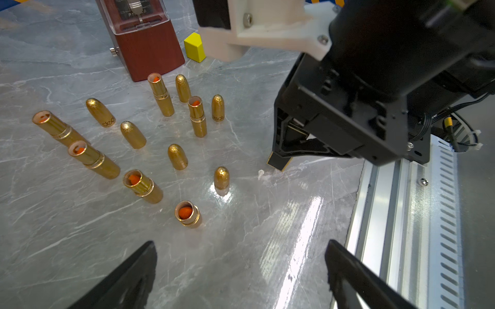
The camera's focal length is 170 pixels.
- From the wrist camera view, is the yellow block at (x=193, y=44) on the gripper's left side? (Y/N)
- Y
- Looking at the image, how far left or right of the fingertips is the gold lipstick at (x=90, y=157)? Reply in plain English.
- My estimate is 0.150 meters left.
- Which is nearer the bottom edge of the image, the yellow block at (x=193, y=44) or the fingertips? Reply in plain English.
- The fingertips are nearer the bottom of the image than the yellow block at (x=193, y=44).
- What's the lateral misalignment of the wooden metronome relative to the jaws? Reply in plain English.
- Something like 0.140 meters left.
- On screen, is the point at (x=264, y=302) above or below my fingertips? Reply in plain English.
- In the image, the point at (x=264, y=302) is below the fingertips.
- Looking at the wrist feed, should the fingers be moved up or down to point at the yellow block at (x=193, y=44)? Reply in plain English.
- The gripper should go up.
